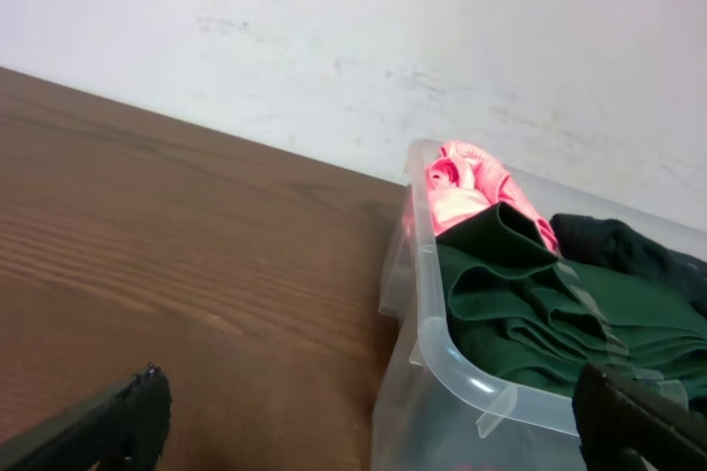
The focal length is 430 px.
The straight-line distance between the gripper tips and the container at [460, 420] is 90mm.
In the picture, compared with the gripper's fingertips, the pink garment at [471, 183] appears higher.
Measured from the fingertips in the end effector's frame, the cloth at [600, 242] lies 180mm to the right, 73mm down and 215mm forward.
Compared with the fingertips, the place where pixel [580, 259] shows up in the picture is higher.
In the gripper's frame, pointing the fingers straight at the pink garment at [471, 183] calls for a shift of 89mm to the right and 41mm down.
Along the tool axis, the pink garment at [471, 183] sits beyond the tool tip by 259mm.
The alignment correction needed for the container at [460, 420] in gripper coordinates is 39mm to the right and 66mm down.
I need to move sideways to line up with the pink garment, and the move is 89mm to the right.
